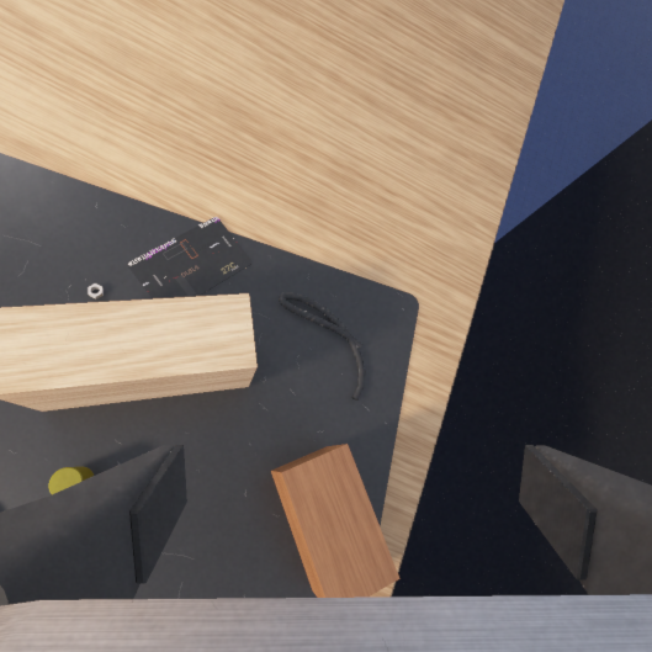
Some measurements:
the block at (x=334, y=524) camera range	10.7 in.
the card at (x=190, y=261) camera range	14.2 in.
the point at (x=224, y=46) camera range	17.2 in.
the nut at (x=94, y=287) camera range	13.1 in.
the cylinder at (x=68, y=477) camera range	10.6 in.
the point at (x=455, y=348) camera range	15.7 in.
